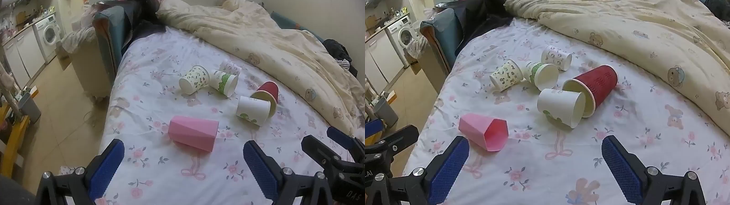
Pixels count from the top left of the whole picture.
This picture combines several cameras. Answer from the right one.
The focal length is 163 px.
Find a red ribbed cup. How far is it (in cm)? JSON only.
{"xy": [593, 86], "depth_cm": 30.4}
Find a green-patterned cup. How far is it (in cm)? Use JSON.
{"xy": [542, 74], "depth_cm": 38.5}
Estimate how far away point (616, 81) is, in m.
0.352
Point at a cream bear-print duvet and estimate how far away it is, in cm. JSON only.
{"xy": [647, 26], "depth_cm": 44.9}
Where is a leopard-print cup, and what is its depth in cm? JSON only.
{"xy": [506, 79], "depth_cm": 41.4}
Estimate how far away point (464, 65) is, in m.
0.548
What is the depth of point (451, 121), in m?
0.367
